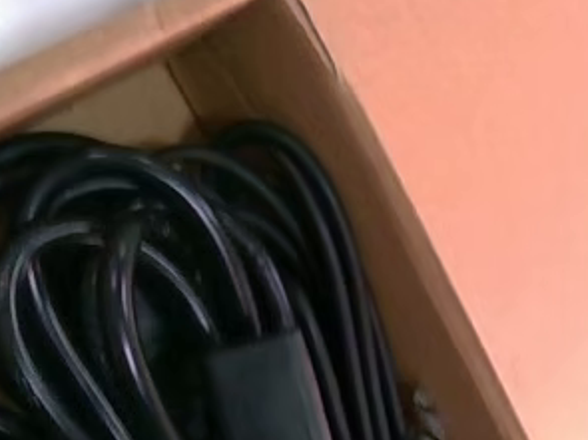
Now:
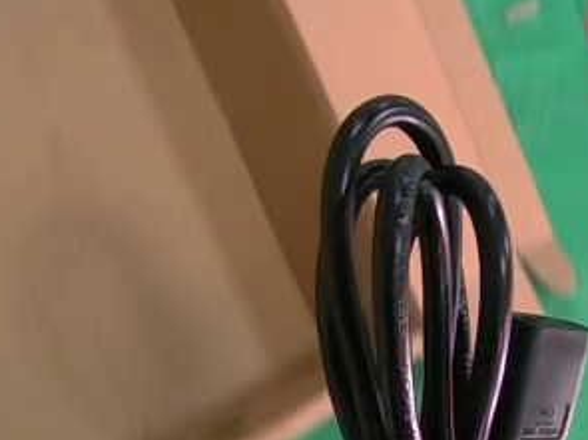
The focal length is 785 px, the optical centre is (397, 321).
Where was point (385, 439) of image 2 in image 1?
moved
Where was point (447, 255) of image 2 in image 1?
moved
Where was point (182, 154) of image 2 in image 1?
out of view
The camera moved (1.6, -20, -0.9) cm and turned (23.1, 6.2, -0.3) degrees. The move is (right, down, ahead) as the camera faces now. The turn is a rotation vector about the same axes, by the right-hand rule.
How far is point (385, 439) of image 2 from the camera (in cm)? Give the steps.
Match in image 1: it moved, so can't triangulate
Estimated depth ≈ 13.3 cm
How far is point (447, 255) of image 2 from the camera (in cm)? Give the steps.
Match in image 1: it moved, so can't triangulate
Estimated depth ≈ 14.2 cm
